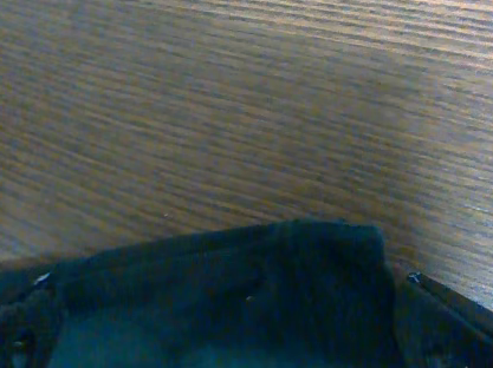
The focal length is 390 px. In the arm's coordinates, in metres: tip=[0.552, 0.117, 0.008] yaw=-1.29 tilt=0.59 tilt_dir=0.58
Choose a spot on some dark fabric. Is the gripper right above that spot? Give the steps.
Dark fabric: pixel (257, 296)
Going straight down, the gripper lands at: (233, 285)
Offset right in the picture ≈ 0.006 m
Offset up in the picture ≈ -0.003 m
Picture right, in the arm's axes = (cos(yaw), sin(yaw)) = (cos(-1.29), sin(-1.29)) = (0.277, -0.961)
Picture up, in the arm's axes = (-sin(yaw), cos(yaw)) = (0.961, 0.277)
Move = offset right * picture right + offset up * picture up = 0.006 * (0.277, -0.961) + (-0.003) * (0.961, 0.277) = (-0.001, -0.007) m
Target = tip + move = (0.552, 0.117) + (-0.001, -0.007) = (0.551, 0.110) m
Distance to move = sqrt((-0.001)^2 + (-0.007)^2) = 0.007 m
Lined up (within 0.02 m)? 0.007 < 0.02, so yes
